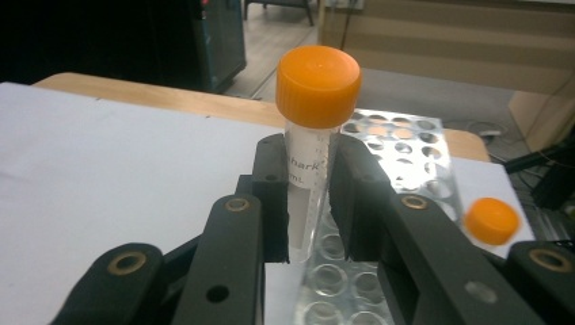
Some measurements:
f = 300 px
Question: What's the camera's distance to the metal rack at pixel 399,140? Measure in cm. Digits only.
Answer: 27.3

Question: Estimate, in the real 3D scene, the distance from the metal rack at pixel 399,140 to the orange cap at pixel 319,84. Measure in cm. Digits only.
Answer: 23.4

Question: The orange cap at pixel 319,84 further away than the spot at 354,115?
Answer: No

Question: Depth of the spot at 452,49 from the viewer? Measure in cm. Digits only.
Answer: 125.6

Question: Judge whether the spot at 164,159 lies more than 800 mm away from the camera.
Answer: No

